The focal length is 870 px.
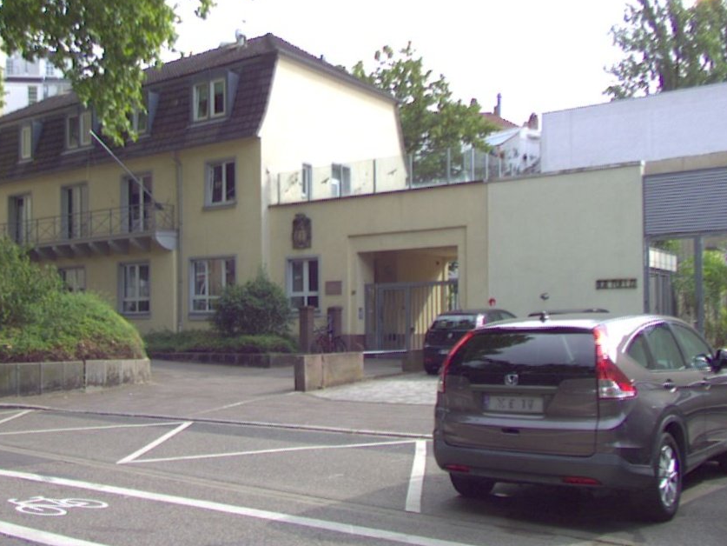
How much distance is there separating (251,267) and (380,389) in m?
11.2

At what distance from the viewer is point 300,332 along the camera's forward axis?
84.2 ft

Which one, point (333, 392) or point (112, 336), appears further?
point (112, 336)

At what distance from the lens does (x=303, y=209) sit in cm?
2831

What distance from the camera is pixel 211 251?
2956 centimetres

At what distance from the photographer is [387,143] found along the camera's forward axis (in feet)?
120

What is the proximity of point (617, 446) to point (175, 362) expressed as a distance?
67.0ft

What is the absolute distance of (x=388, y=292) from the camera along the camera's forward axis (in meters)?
27.3

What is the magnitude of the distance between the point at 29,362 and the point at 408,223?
12.5 meters

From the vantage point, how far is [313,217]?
1106 inches

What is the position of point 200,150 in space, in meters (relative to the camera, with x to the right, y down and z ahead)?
(-5.72, -4.16, 30.06)

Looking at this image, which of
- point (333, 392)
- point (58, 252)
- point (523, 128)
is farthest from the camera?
point (523, 128)

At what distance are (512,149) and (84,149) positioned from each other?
119 ft

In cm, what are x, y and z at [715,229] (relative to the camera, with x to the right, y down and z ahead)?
(810, -97, 2244)

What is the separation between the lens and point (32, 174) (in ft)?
113

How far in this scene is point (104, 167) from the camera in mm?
31971

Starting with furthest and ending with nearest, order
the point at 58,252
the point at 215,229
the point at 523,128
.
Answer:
the point at 523,128 → the point at 58,252 → the point at 215,229

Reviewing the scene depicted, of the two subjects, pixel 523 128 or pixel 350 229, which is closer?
pixel 350 229

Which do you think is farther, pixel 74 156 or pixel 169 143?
pixel 74 156

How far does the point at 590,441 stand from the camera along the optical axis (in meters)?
6.87

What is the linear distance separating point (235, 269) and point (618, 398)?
22957mm

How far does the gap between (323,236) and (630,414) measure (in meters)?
21.4

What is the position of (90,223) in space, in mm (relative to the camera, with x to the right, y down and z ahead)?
(-10613, -1931, 32731)
